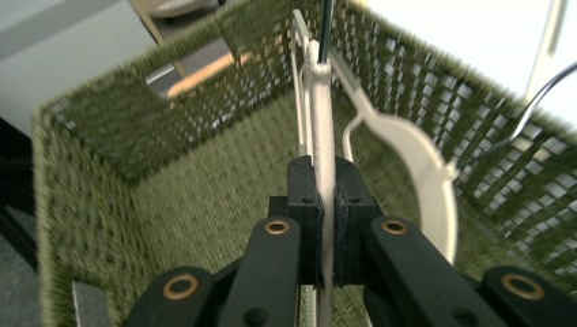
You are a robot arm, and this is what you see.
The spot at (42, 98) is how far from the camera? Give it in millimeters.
Roughly 1162mm
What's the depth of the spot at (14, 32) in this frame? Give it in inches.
Roughly 39.4in
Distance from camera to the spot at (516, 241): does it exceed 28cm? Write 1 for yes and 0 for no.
0
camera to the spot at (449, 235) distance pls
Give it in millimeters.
Roughly 134mm
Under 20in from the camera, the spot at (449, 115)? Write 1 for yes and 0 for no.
1
